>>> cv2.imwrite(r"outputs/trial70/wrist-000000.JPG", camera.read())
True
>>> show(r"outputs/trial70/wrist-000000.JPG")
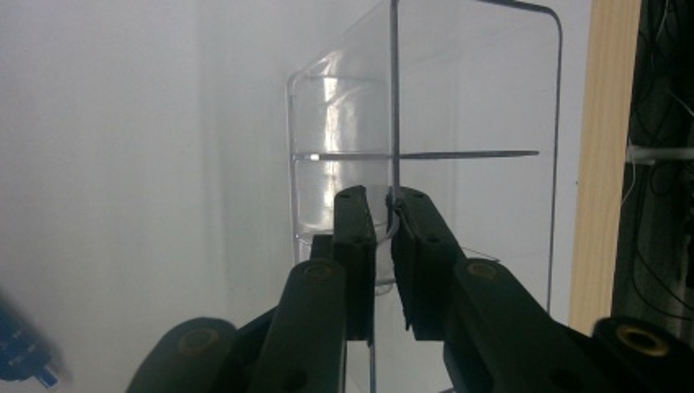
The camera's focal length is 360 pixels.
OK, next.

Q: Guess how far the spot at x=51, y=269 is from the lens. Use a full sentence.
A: Seen from the camera, the spot at x=51, y=269 lies at a depth of 5.8 inches.
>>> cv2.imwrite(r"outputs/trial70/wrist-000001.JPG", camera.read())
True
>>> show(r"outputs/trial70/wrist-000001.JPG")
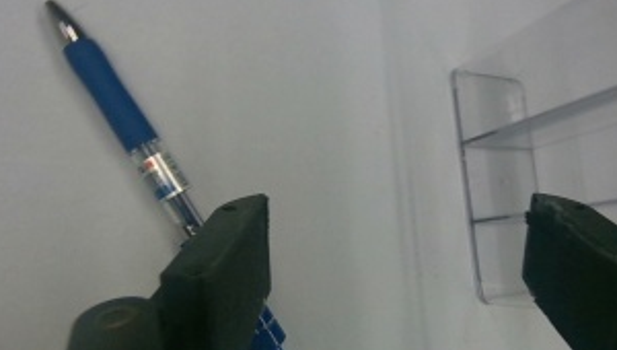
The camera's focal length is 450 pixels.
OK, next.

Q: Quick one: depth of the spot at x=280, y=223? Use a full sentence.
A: The estimated depth of the spot at x=280, y=223 from the camera is 7.3 inches.
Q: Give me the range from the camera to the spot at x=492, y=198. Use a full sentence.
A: The range from the camera to the spot at x=492, y=198 is 8.2 inches.
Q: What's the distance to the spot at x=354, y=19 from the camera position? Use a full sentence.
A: From the lens, the spot at x=354, y=19 is about 8.6 inches away.
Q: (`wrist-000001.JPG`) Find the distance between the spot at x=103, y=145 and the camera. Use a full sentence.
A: The distance between the lens and the spot at x=103, y=145 is 6.5 inches.
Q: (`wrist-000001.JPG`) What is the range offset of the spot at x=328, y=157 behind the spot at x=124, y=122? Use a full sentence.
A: The depth gap between the spot at x=124, y=122 and the farther spot at x=328, y=157 is 1.5 inches.
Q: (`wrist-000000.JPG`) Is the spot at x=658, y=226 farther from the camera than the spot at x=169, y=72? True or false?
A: true
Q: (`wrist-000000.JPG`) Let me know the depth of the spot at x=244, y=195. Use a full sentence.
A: The z-distance from the camera to the spot at x=244, y=195 is 6.9 inches.
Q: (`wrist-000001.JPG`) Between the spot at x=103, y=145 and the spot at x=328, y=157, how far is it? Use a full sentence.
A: The vector from the spot at x=328, y=157 to the spot at x=103, y=145 has a length of 3.4 inches.
